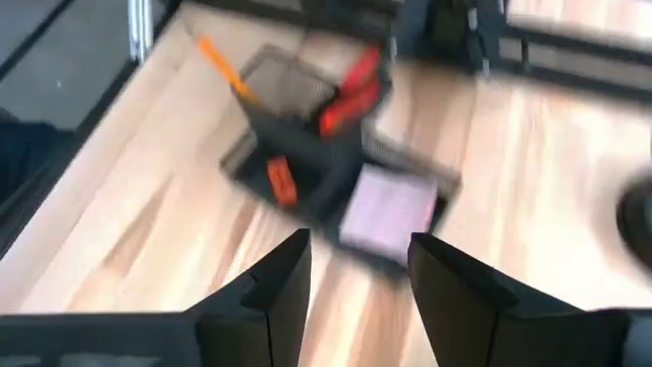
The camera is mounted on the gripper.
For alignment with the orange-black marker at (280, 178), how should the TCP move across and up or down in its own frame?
Left: 6 cm; down: 6 cm.
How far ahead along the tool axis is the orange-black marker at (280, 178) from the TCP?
Roughly 22 cm.
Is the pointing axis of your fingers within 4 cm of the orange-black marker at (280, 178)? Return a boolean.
False
